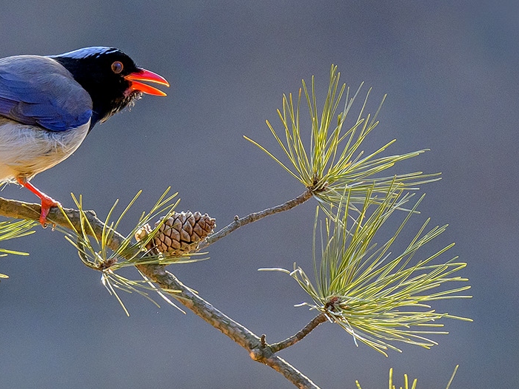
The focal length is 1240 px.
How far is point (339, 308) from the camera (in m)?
0.893
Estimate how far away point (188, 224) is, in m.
0.907
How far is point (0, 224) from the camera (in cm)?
98.7
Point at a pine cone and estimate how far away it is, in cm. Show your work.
Position in the image: (178, 232)
Endpoints: (135, 239), (217, 223)
Size in the image = √((217 - 135)² + (239 - 223)²) = 84 px
True size ≈ 6.1 cm
Distance = focal length · true size / size in the image = 1240 · 6.1 / 84 = 90.0 cm
